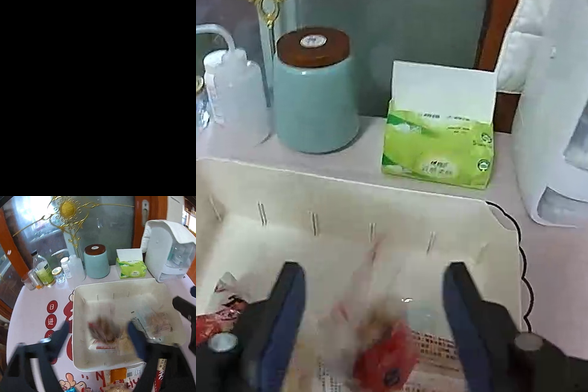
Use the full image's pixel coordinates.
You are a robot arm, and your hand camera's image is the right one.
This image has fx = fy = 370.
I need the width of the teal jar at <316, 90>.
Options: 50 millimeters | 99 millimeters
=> 99 millimeters
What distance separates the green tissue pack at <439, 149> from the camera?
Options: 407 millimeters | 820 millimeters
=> 407 millimeters
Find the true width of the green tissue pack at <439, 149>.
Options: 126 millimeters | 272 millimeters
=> 126 millimeters
